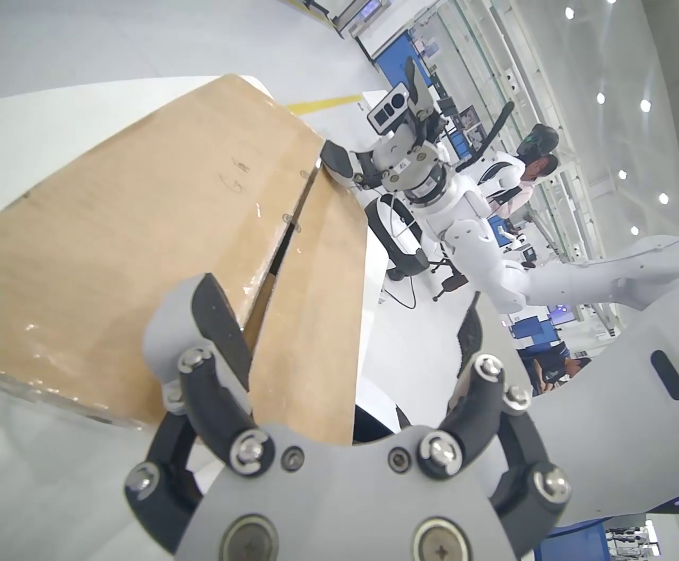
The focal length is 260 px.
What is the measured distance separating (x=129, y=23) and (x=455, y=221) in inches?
76.72

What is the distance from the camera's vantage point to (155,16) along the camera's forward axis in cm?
130.7

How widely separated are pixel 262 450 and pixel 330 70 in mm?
4301

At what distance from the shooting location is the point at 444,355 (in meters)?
2.565

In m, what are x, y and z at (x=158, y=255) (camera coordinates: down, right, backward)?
(-0.014, -0.104, -0.136)

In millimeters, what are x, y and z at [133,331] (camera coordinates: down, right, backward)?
(24, -101, -115)

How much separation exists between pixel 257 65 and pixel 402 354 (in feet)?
8.642

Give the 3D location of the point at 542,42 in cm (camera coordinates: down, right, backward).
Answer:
(-441.8, 363.9, -419.7)

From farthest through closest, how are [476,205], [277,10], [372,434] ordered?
[277,10]
[372,434]
[476,205]

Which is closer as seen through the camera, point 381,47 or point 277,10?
point 277,10

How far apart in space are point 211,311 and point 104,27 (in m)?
1.884

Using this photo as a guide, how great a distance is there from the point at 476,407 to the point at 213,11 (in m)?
2.911

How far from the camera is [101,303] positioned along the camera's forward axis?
0.364 ft

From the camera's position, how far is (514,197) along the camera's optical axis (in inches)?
72.03

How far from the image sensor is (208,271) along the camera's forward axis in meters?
0.152

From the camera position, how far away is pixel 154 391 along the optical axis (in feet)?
0.367

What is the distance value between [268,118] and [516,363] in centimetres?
29.5

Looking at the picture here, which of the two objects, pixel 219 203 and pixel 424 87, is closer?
pixel 219 203

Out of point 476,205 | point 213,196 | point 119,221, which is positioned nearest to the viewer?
point 119,221

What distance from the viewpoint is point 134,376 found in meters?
0.109

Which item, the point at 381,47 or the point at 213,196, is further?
the point at 381,47

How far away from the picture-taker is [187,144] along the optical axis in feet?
0.581

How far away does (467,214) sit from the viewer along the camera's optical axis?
37.8 cm
